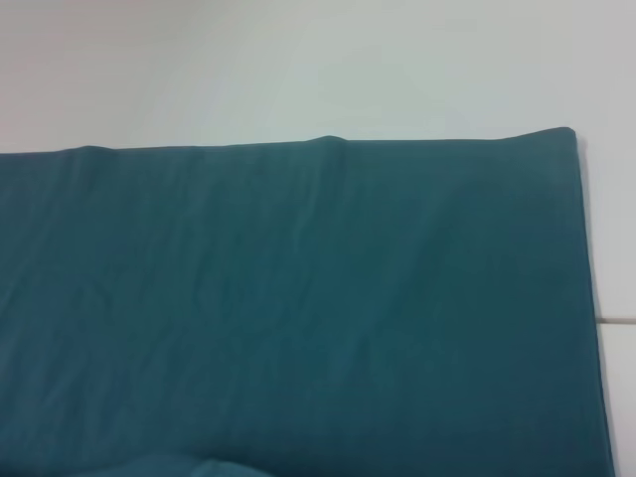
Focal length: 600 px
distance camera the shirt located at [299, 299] about 13.5 in
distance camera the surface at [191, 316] about 13.7 in
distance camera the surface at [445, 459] about 10.6 in
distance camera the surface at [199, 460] about 11.4 in
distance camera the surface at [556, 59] about 17.8 in
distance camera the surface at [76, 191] about 17.6 in
